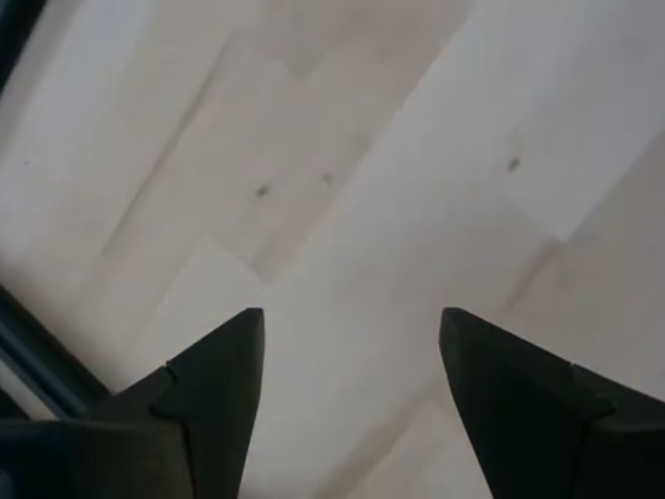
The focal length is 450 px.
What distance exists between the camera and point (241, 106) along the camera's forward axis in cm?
22.8

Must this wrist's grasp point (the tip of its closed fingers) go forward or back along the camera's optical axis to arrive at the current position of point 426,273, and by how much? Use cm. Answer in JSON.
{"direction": "forward", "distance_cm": 10.0}

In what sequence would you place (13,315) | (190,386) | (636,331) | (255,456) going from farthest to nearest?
(13,315), (255,456), (636,331), (190,386)

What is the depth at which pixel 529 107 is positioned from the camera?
7.72 inches

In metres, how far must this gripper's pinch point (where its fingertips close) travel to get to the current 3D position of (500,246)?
0.116

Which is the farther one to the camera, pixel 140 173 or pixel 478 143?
pixel 140 173

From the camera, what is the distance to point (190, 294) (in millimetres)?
239

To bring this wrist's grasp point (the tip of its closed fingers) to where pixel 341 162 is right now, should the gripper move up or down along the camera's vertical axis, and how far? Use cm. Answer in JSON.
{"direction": "up", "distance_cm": 6.2}

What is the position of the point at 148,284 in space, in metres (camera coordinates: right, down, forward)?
(-0.103, 0.020, 0.245)

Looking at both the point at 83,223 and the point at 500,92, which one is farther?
the point at 83,223

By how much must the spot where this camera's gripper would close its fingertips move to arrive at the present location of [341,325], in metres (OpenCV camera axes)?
(-0.002, 0.017, 0.110)

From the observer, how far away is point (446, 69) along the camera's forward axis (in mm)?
204

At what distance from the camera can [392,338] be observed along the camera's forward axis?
215mm

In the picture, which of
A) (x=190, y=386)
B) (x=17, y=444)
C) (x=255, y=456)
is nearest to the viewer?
(x=17, y=444)

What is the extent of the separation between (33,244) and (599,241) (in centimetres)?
30.3

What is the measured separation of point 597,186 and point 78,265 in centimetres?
27.1

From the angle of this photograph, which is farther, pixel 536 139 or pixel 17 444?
pixel 536 139

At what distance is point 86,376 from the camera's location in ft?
0.829

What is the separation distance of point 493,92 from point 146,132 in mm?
178

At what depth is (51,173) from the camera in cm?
25.8

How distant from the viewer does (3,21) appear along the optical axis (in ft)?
0.799

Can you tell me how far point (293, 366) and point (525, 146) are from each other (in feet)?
0.492

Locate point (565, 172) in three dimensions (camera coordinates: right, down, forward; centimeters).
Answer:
(9.9, -3.3, 19.4)

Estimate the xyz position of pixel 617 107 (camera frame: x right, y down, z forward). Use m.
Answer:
(0.117, -0.059, 0.188)

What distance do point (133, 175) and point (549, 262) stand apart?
215 millimetres

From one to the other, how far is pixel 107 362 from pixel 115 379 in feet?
0.036

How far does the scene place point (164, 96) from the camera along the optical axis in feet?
0.781
